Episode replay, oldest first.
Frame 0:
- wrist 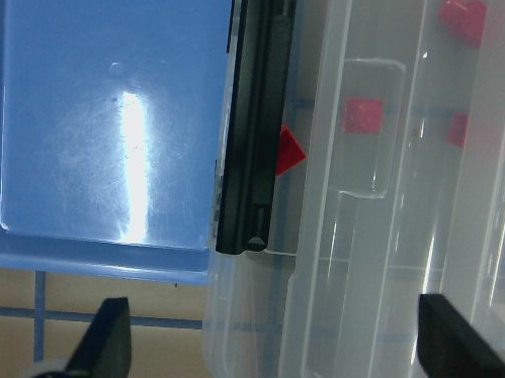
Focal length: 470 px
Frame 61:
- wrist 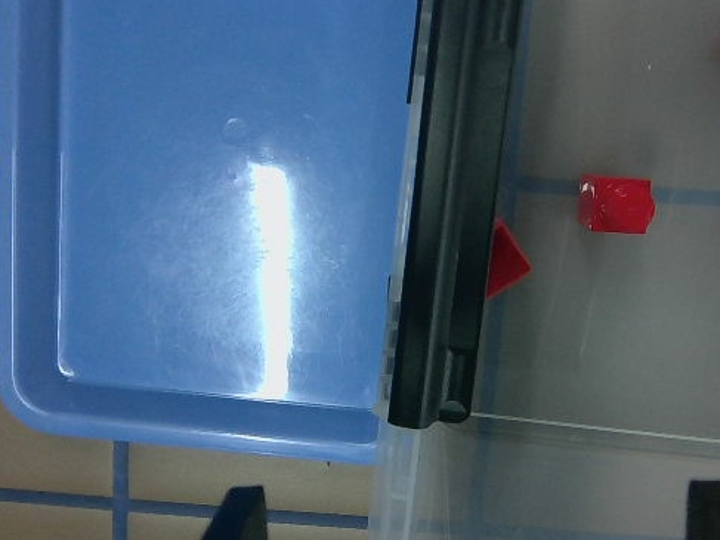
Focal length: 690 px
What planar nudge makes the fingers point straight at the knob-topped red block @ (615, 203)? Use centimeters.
Shift it 9.3 cm to the right and 5.9 cm up.
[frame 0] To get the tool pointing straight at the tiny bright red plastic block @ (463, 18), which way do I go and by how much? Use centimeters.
19.7 cm to the right and 13.6 cm up, roughly.
